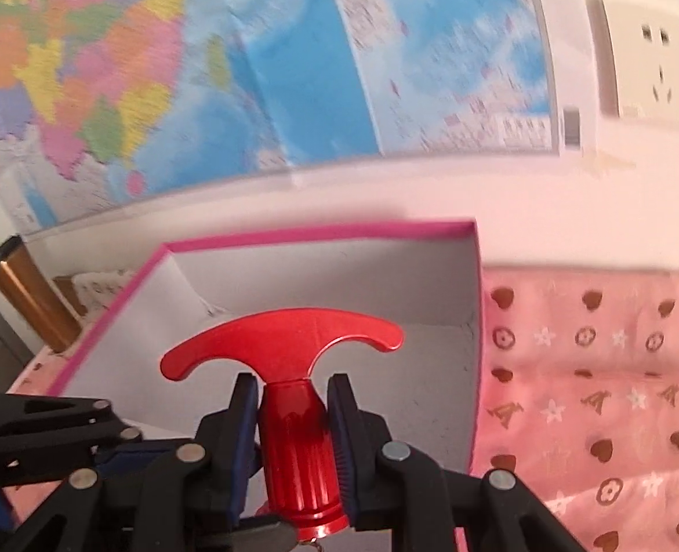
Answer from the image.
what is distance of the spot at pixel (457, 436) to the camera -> 21.5 centimeters from the camera.
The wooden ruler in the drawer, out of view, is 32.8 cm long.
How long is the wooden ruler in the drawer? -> 32.8 cm
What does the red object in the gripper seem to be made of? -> It seems to be made of shiny plastic.
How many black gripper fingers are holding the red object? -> Two
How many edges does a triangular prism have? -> A triangular prism has nine edges.
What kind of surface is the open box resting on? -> A pink patterned cloth
